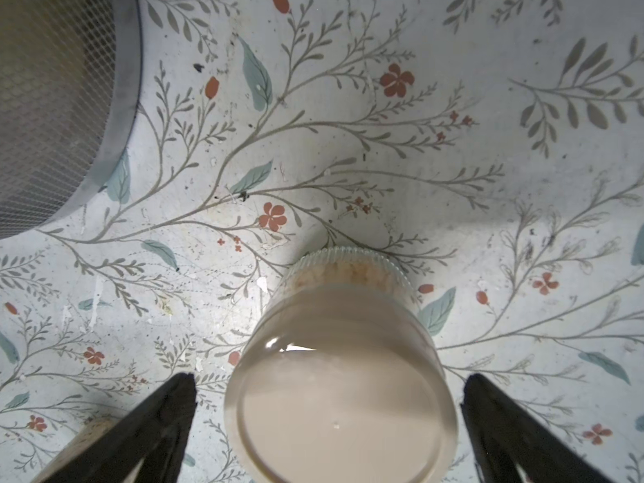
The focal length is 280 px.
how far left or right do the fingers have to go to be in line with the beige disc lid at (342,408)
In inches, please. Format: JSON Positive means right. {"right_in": 0.1}
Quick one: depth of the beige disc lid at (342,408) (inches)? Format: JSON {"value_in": 3.5}
